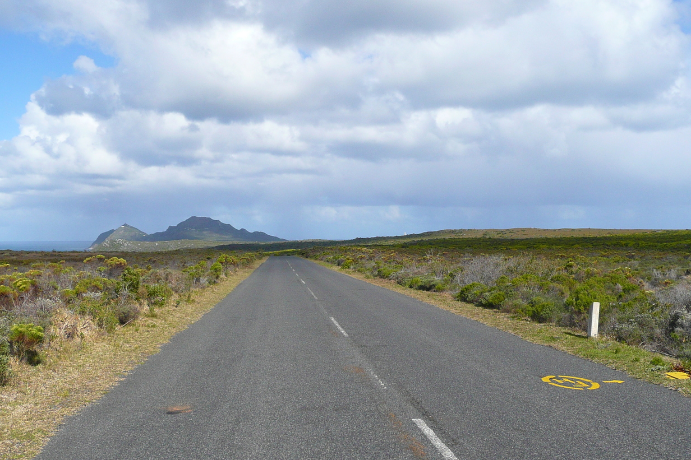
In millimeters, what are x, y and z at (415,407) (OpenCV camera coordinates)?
(851, 2165, 5944)

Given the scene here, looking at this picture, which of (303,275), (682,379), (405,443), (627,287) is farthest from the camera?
(303,275)

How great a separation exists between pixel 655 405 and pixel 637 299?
276 inches

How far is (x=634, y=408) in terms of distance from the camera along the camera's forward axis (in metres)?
5.89

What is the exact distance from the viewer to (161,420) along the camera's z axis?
18.6ft

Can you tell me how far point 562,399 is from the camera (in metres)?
6.25

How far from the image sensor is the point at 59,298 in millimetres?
13374

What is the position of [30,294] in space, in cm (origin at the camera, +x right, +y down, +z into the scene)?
(-868, 181, 1368)

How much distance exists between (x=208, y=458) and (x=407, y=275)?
24276mm

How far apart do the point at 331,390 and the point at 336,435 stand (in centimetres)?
172

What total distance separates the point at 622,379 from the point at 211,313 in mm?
11804

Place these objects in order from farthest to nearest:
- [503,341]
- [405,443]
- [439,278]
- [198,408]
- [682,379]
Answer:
[439,278] > [503,341] > [682,379] > [198,408] > [405,443]

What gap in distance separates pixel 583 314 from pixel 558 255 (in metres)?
35.3

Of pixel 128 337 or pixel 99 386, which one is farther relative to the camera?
pixel 128 337

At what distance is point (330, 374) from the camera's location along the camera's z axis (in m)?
7.64

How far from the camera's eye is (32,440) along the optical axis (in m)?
5.20

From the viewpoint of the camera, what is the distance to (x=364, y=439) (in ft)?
16.1

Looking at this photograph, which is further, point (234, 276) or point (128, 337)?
point (234, 276)

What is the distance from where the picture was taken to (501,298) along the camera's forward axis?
15710 millimetres

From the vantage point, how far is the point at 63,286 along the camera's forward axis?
16309 mm

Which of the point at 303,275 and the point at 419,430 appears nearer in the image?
the point at 419,430

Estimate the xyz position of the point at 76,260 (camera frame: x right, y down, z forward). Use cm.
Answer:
(-2523, 296, 4661)

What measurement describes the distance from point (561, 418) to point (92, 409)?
5679 millimetres
